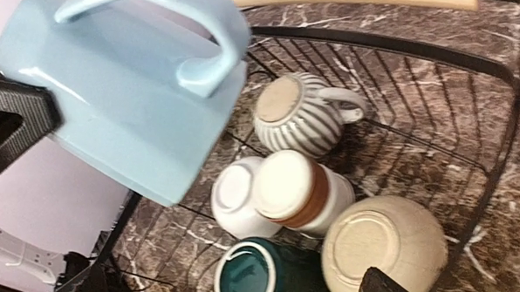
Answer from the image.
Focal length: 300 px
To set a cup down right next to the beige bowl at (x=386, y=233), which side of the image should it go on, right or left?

right

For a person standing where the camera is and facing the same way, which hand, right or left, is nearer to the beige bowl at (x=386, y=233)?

right

